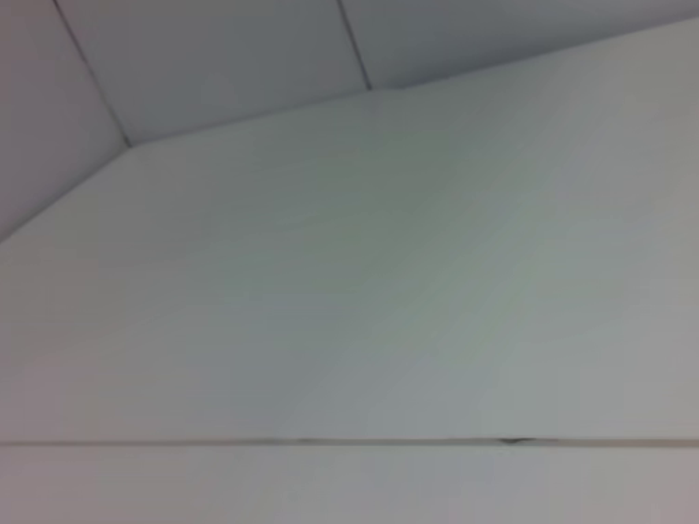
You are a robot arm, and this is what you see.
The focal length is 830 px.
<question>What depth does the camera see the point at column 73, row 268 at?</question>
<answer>Close to 32.5in.</answer>
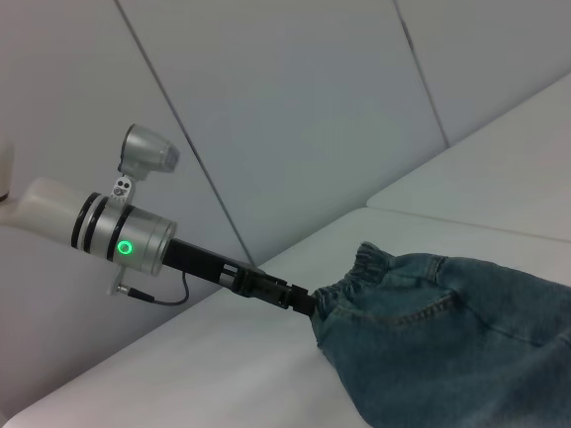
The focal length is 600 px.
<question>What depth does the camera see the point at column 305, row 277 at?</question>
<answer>Close to 31.1in.</answer>
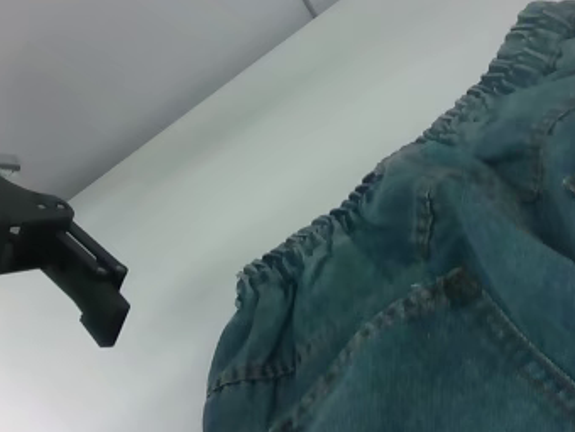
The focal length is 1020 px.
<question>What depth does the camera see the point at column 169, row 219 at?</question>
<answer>Close to 27.8in.</answer>
